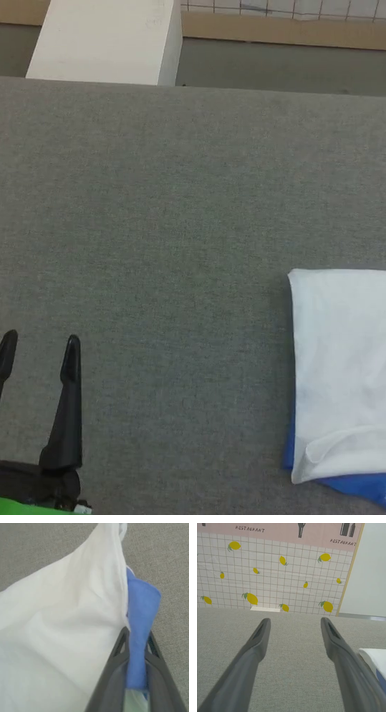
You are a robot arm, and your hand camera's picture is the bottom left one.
Prompt: Need to know the nearer one: the garment at pixel (x=23, y=647) or the spot at pixel (x=94, y=590). Use a full sentence.
Response: Looking at the garment at pixel (x=23, y=647) and the spot at pixel (x=94, y=590), what sits nearer the lens is the spot at pixel (x=94, y=590).

Prompt: Find out if the spot at pixel (x=12, y=579) is farther than 100 mm from the camera
True or false?
Response: True.

Prompt: At what distance from the camera does the spot at pixel (x=174, y=668) appear? Tell me briefly.
Response: The depth of the spot at pixel (x=174, y=668) is 136 mm.

Prompt: Give the depth of the spot at pixel (x=174, y=553) relative to the camera. Use a full sentence.
Response: The distance from the camera to the spot at pixel (x=174, y=553) comes out to 171 mm.

Prompt: I want to know how far the spot at pixel (x=52, y=650) is from the camera. Use a full sentence.
Response: Along the camera's viewing axis, the spot at pixel (x=52, y=650) is 173 mm out.

Prompt: Which one's further back, the spot at pixel (x=80, y=638) or the spot at pixel (x=54, y=532)? Use a full sentence.
Response: Of the pair the spot at pixel (x=80, y=638) and the spot at pixel (x=54, y=532), the one farther out is the spot at pixel (x=54, y=532).

